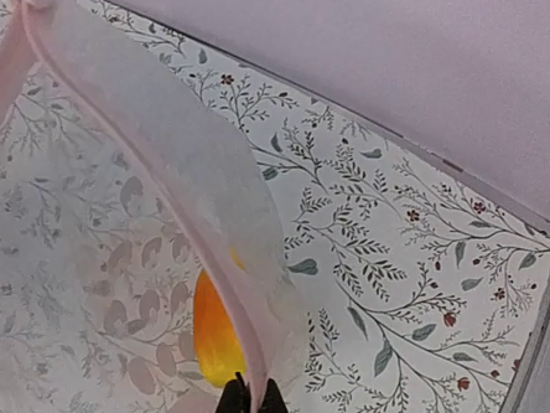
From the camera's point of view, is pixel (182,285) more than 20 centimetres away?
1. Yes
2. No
1.
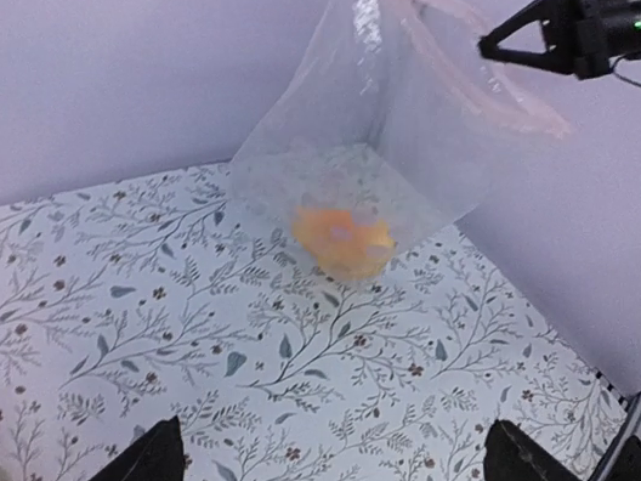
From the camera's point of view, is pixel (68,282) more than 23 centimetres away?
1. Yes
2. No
1.
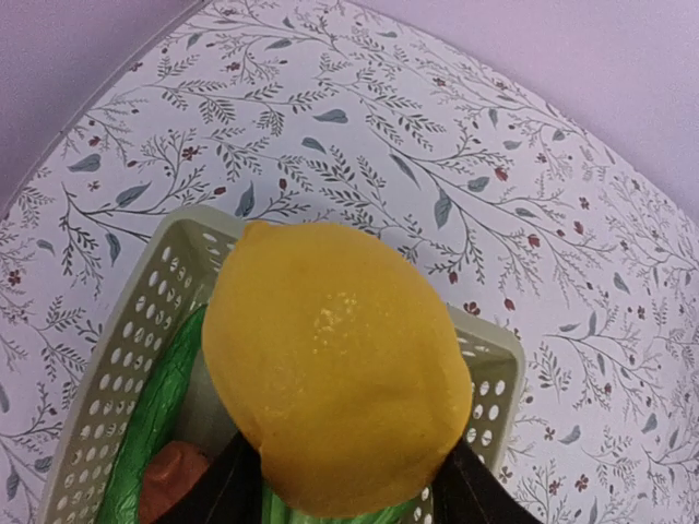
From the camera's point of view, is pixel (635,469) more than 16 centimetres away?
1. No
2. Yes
2.
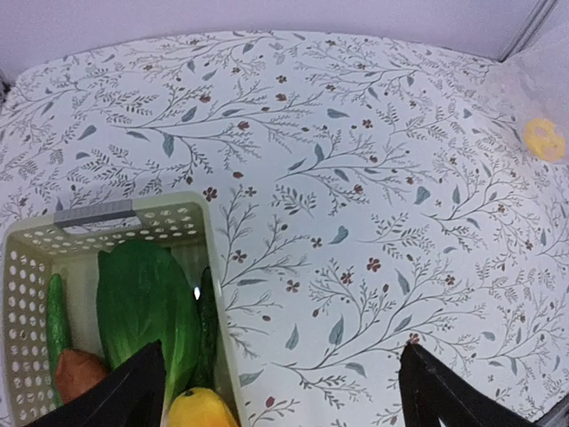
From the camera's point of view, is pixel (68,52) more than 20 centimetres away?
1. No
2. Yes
2.
